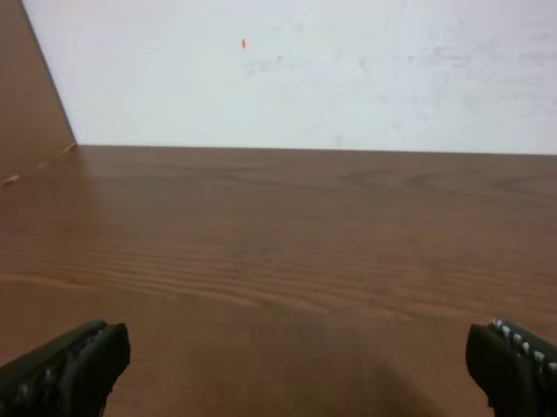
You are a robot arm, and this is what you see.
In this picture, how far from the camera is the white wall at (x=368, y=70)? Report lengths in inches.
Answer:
21.6 inches
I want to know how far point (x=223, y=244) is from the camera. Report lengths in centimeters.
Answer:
42.1 centimeters
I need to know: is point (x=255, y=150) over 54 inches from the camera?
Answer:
no
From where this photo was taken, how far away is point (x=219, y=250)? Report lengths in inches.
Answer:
16.2 inches
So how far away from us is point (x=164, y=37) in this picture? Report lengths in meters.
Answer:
0.596 meters
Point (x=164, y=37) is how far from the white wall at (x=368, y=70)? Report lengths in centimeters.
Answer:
32.0 centimeters
